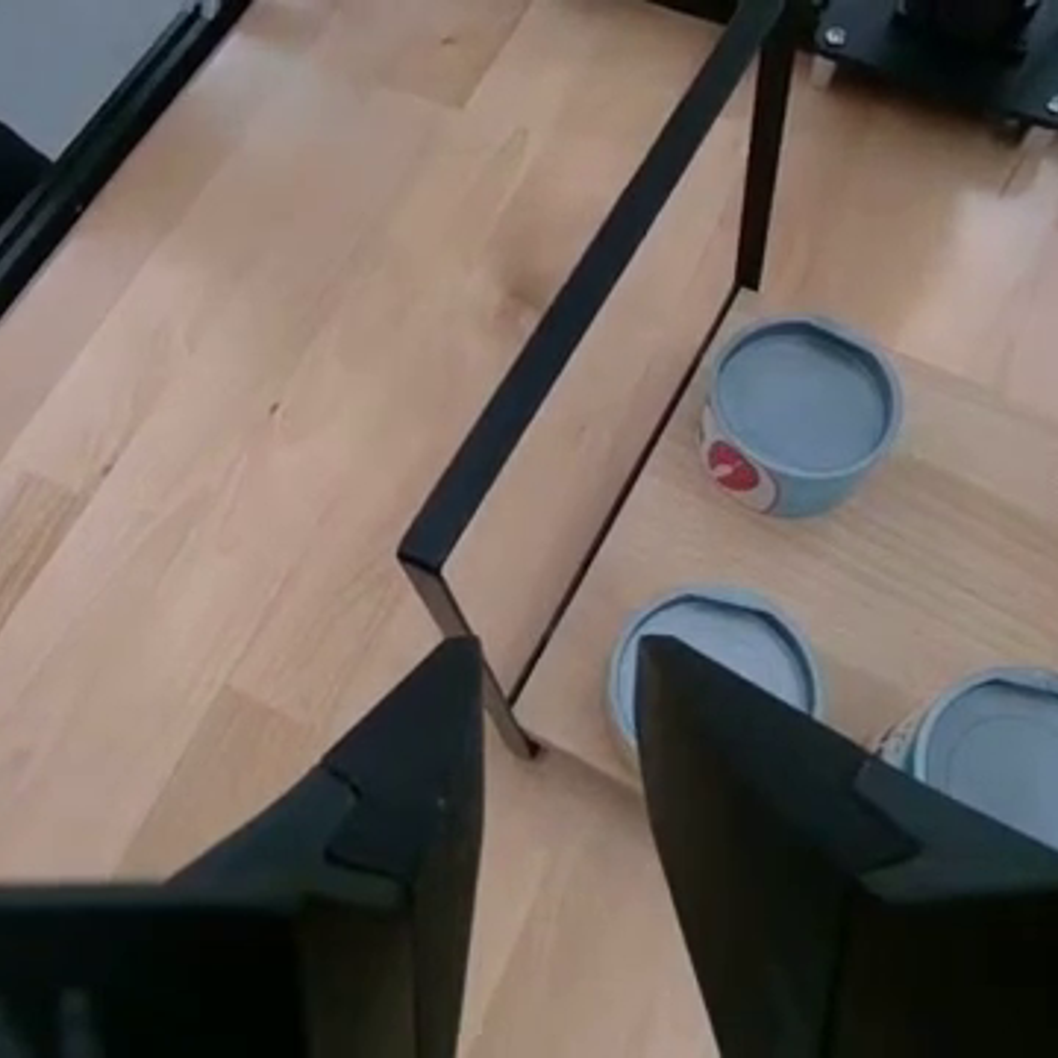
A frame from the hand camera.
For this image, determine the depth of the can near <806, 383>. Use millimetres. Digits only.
329

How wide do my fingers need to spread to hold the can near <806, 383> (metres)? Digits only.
0.065

